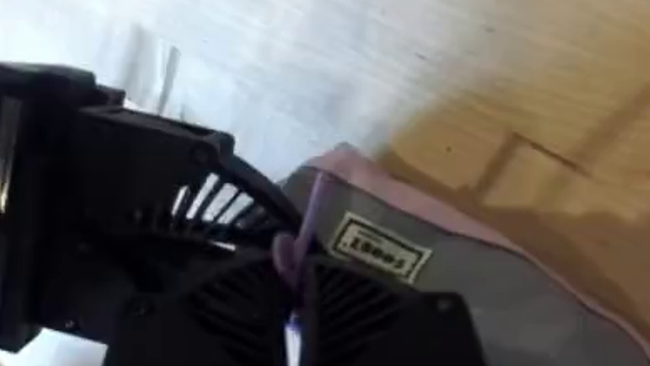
How far is the spot at (214, 250) from the spot at (88, 277) (cm)? Use a full sentence. The vector from the spot at (214, 250) to the spot at (88, 277) has a length of 4.6 centimetres.
How far is the spot at (587, 135) beyond the spot at (214, 250) as seen from the camera (cm)? Use a full sentence. Along the viewing axis, the spot at (587, 135) lies beyond the spot at (214, 250) by 3.9 centimetres.
is the spot at (518, 66) nearer to camera compared to the spot at (98, 116) no
How far are the spot at (518, 66) and the spot at (155, 198) from each other (cm)? Use a full sentence. The 3D distance between the spot at (518, 66) and the spot at (155, 198) comes to 16.6 centimetres.
What is the distance between the camera and the spot at (88, 277) (cm)? Use a full sentence. Looking through the camera, the spot at (88, 277) is about 21.7 centimetres away.
How far back from the lens is the spot at (155, 198) (cm)? Use a full sentence. Looking through the camera, the spot at (155, 198) is about 21.2 centimetres away.
Please give distance of the spot at (98, 116) from the spot at (187, 261). Give it in cm. Use a full sentence. As the crow flies, the spot at (98, 116) to the spot at (187, 261) is 6.0 centimetres.
Depth reading at the spot at (187, 261) (cm)? Use a full sentence. The spot at (187, 261) sits 22.4 centimetres from the camera.
